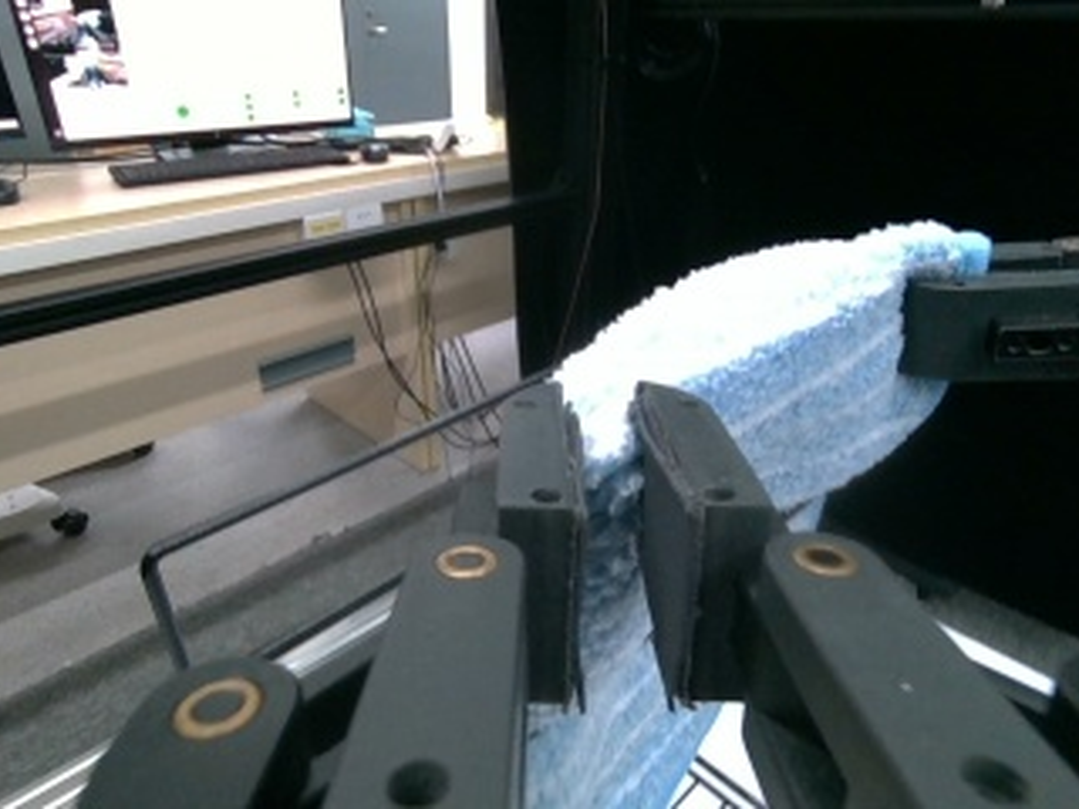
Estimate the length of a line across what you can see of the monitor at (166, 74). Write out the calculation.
Physical span ≈ 61.6 cm
Edges: (32, 74), (348, 74)
Span in pixels = 348 − 32 = 316 px
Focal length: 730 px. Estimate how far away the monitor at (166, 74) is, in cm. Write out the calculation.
Distance from the camera = focal length × physical span ÷ span in pixels = 730 × 61.6 ÷ 316 = 142.3 cm
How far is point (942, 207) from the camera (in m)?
1.111
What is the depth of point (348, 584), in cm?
146.9
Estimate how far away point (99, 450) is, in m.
1.268
